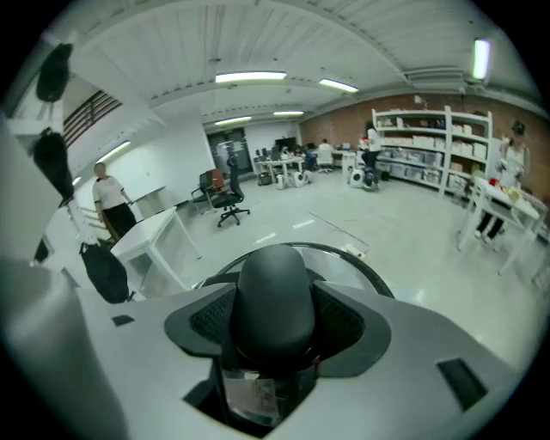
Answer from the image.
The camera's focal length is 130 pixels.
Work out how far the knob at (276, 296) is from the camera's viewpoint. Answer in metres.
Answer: 0.09 m
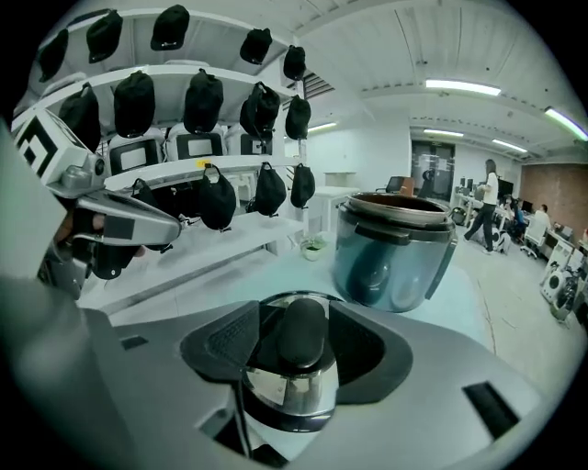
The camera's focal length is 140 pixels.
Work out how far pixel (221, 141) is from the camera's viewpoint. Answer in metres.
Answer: 0.62 m
